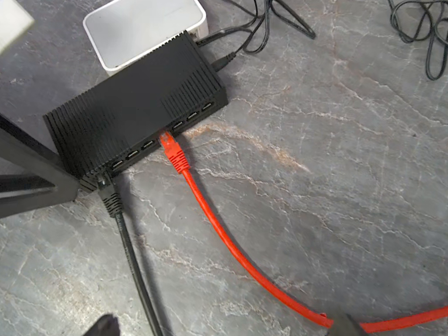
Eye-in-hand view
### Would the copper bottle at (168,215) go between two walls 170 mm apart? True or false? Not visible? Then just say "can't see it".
can't see it

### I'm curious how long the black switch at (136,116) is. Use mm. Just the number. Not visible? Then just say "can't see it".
140

